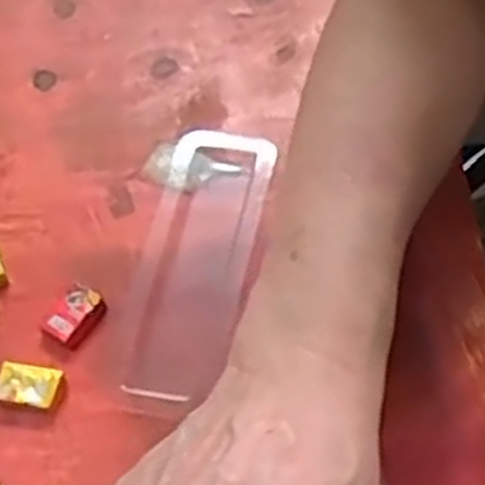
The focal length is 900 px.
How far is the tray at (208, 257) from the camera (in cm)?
39.3
